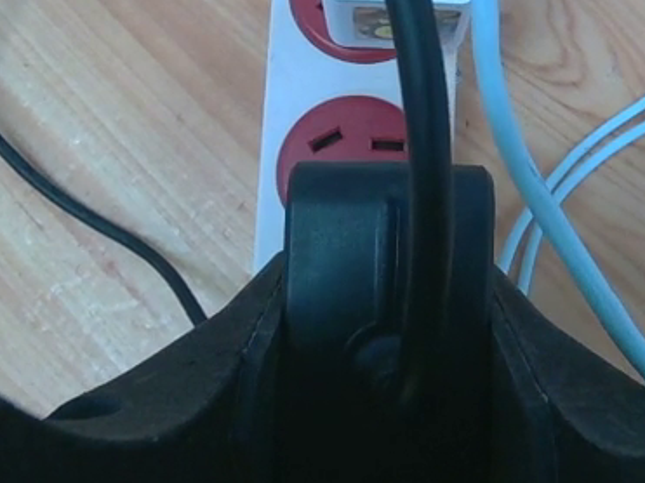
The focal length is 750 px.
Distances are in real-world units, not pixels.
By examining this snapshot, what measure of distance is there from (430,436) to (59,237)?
143mm

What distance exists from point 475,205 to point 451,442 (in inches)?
1.20

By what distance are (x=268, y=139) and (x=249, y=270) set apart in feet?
0.14

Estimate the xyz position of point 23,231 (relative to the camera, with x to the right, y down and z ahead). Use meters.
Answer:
(-0.080, -0.003, 0.211)

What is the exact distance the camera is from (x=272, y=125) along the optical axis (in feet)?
0.56

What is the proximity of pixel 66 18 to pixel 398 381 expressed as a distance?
0.16 m

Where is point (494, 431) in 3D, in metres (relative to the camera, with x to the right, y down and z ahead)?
(0.025, 0.027, 0.107)

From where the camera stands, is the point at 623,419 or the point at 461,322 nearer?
the point at 623,419

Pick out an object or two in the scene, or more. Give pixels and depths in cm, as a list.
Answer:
- black plug [362, 357]: 9.8 cm
- white power strip [306, 87]: 17.1 cm
- red socket [338, 131]: 17.0 cm

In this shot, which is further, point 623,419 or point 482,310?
point 482,310

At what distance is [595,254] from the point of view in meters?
0.18

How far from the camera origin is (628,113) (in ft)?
0.61

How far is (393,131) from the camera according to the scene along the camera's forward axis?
16.6cm

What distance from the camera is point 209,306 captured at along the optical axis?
0.20 meters

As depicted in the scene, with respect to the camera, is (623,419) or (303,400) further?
(303,400)

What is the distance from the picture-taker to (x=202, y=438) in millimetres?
73

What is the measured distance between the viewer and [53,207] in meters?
0.21

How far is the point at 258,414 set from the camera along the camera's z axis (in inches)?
3.90
